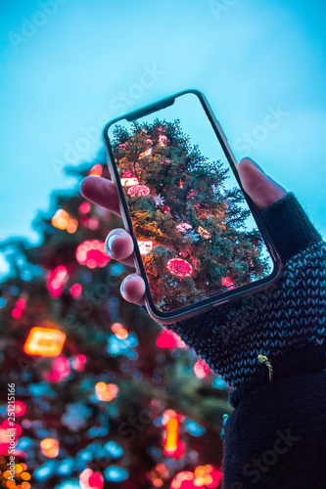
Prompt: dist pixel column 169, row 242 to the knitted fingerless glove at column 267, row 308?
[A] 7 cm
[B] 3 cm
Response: [A] 7 cm

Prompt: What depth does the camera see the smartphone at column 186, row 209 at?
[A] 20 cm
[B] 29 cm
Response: [A] 20 cm

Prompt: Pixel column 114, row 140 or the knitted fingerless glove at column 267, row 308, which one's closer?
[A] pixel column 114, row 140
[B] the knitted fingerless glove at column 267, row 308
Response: [B] the knitted fingerless glove at column 267, row 308

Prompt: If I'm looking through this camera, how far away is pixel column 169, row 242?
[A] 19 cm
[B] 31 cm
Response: [A] 19 cm

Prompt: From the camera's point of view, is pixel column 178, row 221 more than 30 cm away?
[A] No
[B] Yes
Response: [A] No

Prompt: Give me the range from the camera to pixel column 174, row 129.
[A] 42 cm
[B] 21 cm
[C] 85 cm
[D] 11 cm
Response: [B] 21 cm

